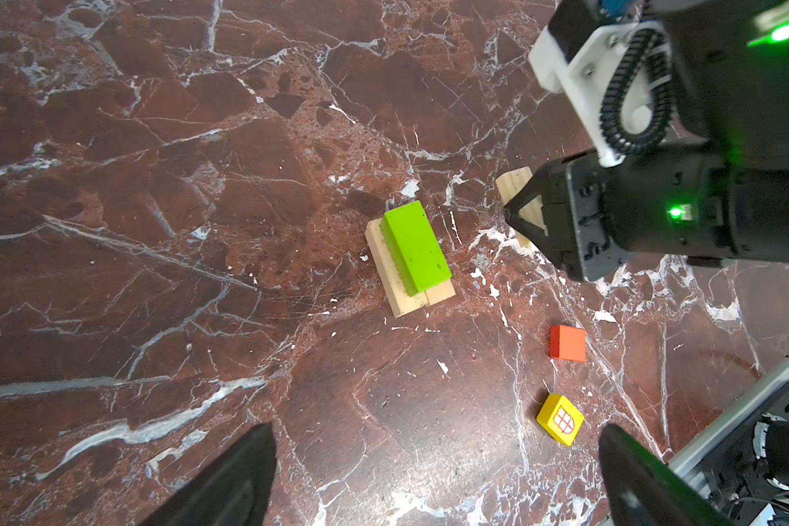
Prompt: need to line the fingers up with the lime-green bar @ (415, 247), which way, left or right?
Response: left

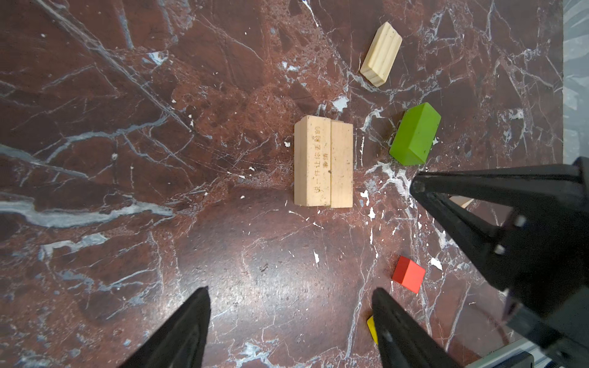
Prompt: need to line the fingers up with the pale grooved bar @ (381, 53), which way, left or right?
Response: right

